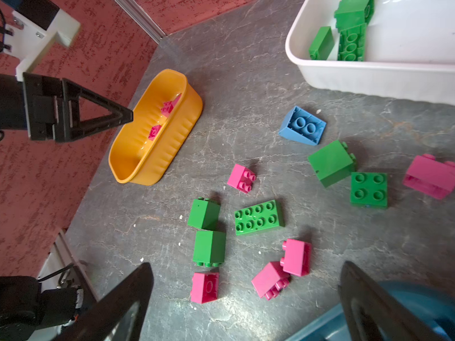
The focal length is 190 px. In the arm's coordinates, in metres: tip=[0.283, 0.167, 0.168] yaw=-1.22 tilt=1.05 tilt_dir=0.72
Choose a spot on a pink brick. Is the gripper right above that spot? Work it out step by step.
Pink brick: at (433, 176)
Going straight down, the gripper lands at: (316, 271)
Offset right in the image ≈ 0.117 m
Offset up in the image ≈ 0.067 m
Image right, in the arm's axes = (cos(yaw), sin(yaw)) = (cos(-1.22), sin(-1.22)) = (0.344, -0.939)
Image up, in the arm's axes = (-sin(yaw), cos(yaw)) = (0.939, 0.344)
Move = offset right * image right + offset up * image up = 0.117 * (0.344, -0.939) + 0.067 * (0.939, 0.344) = (0.103, -0.087) m
New position = tip + move = (0.283, 0.167) + (0.103, -0.087) = (0.386, 0.080) m
Length of the move = sqrt(0.103^2 + (-0.087)^2) = 0.135 m
Lined up (within 0.02 m)? 0.135 >= 0.02, so no
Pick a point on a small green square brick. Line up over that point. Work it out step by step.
Small green square brick: at (332, 164)
Going straight down, the gripper lands at: (316, 271)
Offset right in the image ≈ 0.044 m
Offset up in the image ≈ 0.099 m
Image right, in the arm's axes = (cos(yaw), sin(yaw)) = (cos(-1.22), sin(-1.22)) = (0.344, -0.939)
Image up, in the arm's axes = (-sin(yaw), cos(yaw)) = (0.939, 0.344)
Move = offset right * image right + offset up * image up = 0.044 * (0.344, -0.939) + 0.099 * (0.939, 0.344) = (0.108, -0.007) m
New position = tip + move = (0.283, 0.167) + (0.108, -0.007) = (0.391, 0.160) m
Length of the move = sqrt(0.108^2 + (-0.007)^2) = 0.108 m
Lined up before the move (within 0.02 m)? 0.108 >= 0.02, so no
